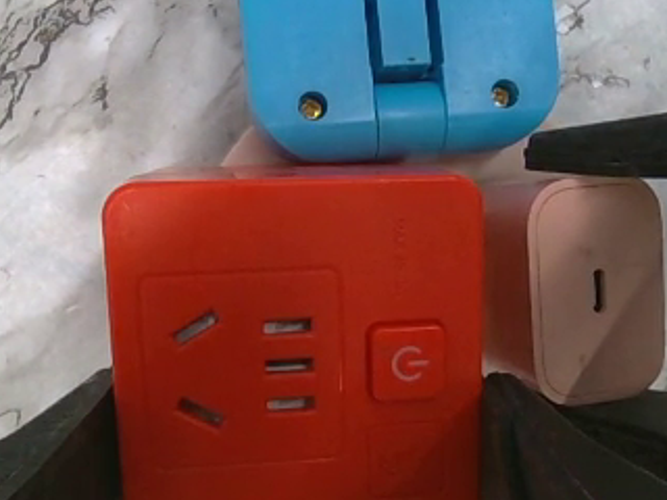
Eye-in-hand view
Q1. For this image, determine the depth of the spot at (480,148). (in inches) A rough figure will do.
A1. 7

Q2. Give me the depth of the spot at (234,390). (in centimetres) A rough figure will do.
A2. 13

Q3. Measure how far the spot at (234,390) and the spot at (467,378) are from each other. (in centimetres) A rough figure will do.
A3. 4

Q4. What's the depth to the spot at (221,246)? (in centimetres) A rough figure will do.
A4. 12

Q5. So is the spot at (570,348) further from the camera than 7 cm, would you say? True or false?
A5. true

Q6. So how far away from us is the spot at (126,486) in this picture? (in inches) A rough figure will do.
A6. 5

